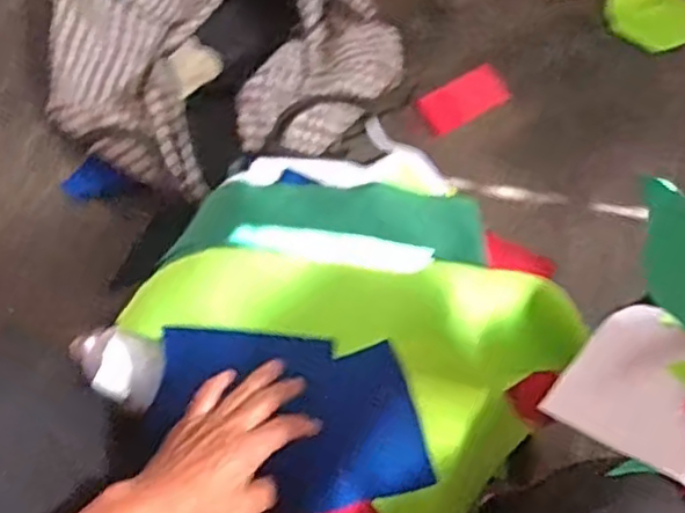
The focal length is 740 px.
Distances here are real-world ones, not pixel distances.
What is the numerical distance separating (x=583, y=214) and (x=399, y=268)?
535mm

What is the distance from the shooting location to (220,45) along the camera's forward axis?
115.1 cm

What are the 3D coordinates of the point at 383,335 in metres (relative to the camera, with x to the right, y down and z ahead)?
(0.032, 0.068, 0.620)

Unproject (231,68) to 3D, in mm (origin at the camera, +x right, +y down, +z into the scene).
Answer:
(-176, -285, 1159)

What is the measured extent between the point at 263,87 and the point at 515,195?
0.39m

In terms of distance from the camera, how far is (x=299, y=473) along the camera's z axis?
0.58 metres

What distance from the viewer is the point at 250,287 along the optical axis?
25.04 inches

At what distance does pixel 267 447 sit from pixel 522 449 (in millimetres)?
243

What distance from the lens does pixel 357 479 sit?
59.2 cm

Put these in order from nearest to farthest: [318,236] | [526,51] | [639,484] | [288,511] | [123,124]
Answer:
[639,484] → [288,511] → [318,236] → [123,124] → [526,51]

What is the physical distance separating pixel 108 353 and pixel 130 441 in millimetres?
83

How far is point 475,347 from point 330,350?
122mm

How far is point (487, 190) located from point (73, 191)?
579 mm

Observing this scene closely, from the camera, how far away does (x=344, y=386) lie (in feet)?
2.00

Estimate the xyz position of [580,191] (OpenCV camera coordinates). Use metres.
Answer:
(0.337, -0.088, 1.104)

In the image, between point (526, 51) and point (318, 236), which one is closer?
point (318, 236)

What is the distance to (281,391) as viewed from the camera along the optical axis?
57.6 cm

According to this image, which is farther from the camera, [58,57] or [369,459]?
[58,57]

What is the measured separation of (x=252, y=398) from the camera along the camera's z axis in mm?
558

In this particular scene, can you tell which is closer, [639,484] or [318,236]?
[639,484]

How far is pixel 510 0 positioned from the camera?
1226 millimetres

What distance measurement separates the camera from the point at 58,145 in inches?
41.23

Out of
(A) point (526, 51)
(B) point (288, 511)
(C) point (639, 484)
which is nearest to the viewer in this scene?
(C) point (639, 484)
